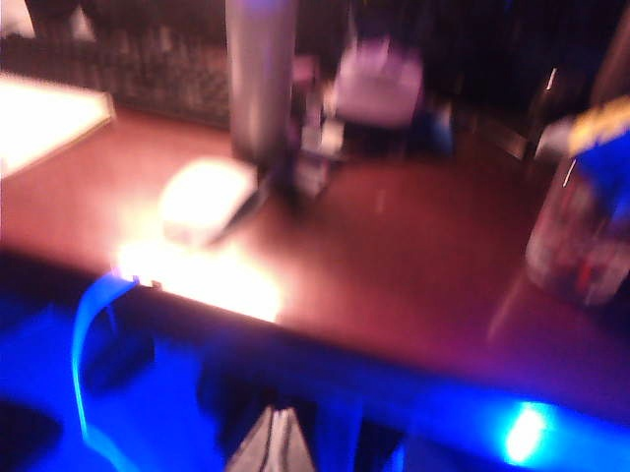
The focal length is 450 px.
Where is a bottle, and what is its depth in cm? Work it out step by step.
Pixel: (259, 80)
Opposite edges: (229, 82), (290, 82)
Size in pixels = 290 - 229 = 61 px
Actual size ≈ 6.2 cm
Depth = focal length * actual size / size in pixels = 450 * 6.2 / 61 = 45.7 cm
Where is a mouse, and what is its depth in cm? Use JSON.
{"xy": [204, 198], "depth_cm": 39.3}
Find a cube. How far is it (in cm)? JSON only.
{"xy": [604, 147], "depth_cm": 29.7}
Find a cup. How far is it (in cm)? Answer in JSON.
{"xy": [581, 236], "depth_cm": 31.6}
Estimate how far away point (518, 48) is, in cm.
73.1
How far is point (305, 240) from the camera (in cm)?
38.0
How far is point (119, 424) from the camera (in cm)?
101.4
